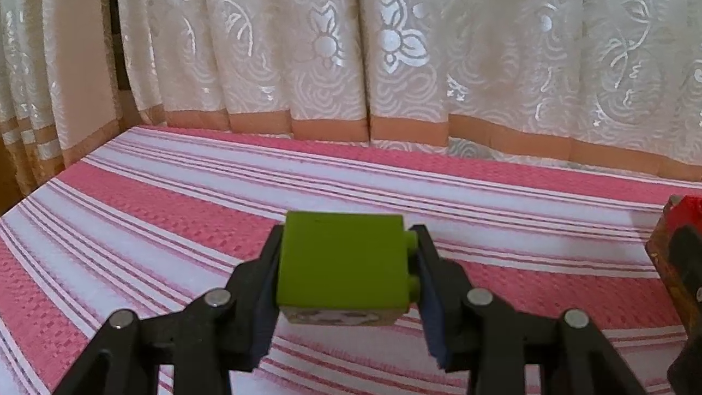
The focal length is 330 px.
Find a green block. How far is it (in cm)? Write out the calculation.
Location: (344, 270)
Opposite edges: (279, 266), (408, 271)
Size in the image = sqrt((408 - 279)^2 + (271 - 266)^2) = 129 px
True size: about 3.7 cm
Distance from the camera = focal length * true size / size in the image = 330 * 3.7 / 129 = 9.5 cm
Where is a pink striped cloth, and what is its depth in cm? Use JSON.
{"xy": [147, 223], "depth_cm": 26.1}
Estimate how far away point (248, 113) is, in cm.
42.3
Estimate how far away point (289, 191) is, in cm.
31.4
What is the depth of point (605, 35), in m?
0.270
